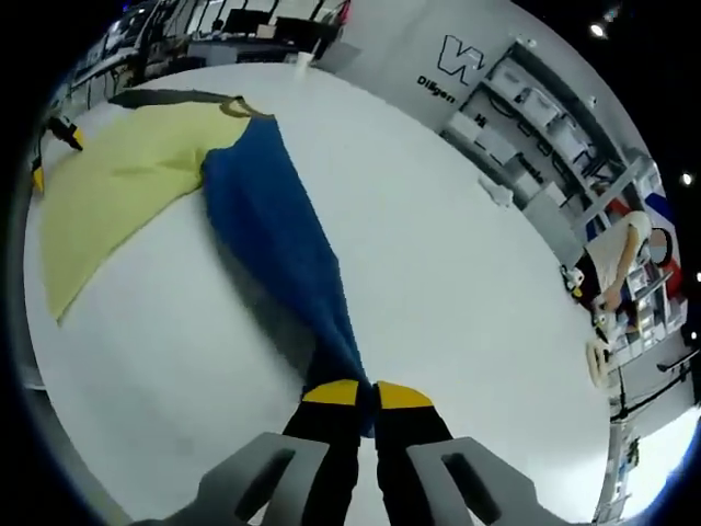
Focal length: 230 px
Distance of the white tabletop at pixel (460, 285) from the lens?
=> Maybe 29.8 centimeters.
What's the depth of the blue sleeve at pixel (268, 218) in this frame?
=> Looks like 18.8 centimeters.
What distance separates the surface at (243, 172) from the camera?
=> About 21.3 centimeters from the camera.
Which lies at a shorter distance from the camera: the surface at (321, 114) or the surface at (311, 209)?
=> Pretty sure it's the surface at (311, 209).
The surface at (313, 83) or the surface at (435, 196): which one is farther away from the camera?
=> The surface at (313, 83) is farther.
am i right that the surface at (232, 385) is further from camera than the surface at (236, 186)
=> No
